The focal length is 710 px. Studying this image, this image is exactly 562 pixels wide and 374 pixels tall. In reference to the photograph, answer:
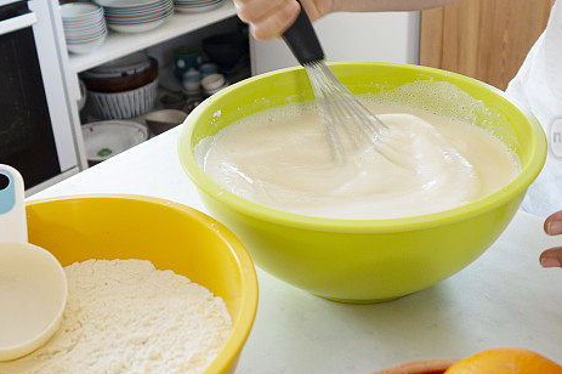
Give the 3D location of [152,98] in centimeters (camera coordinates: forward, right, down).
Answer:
(250, -45, -31)

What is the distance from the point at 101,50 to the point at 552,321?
174 centimetres

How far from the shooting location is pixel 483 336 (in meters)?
0.57

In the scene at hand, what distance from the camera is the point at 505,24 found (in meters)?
1.86

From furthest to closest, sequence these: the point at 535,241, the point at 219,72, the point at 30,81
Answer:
the point at 219,72 > the point at 30,81 > the point at 535,241

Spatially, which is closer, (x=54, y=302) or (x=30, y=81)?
(x=54, y=302)

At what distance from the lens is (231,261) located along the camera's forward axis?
1.77 feet

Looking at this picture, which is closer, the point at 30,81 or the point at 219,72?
the point at 30,81

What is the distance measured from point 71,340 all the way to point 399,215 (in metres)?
0.27

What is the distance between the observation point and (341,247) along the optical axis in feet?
1.69

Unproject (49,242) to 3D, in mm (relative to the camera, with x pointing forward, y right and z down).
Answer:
(622, -195, 46)

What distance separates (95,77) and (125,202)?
1842 millimetres

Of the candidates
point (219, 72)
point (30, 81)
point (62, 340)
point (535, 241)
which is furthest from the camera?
point (219, 72)

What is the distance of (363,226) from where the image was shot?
501 mm

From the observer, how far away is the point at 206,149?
27.5 inches

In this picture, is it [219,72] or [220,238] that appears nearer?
[220,238]

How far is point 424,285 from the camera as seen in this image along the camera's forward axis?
58cm

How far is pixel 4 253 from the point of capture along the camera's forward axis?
0.57 meters

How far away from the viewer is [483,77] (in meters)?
1.99

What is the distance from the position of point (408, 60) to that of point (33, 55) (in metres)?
1.05

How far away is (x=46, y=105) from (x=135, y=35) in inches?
15.6

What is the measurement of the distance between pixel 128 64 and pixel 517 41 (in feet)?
4.29

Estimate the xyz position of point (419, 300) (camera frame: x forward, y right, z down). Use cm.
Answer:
(62, 12, 10)
